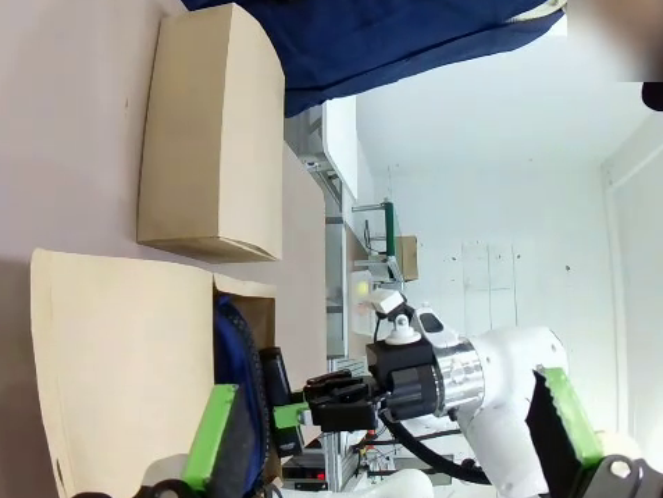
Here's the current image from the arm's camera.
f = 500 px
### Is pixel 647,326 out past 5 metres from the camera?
no

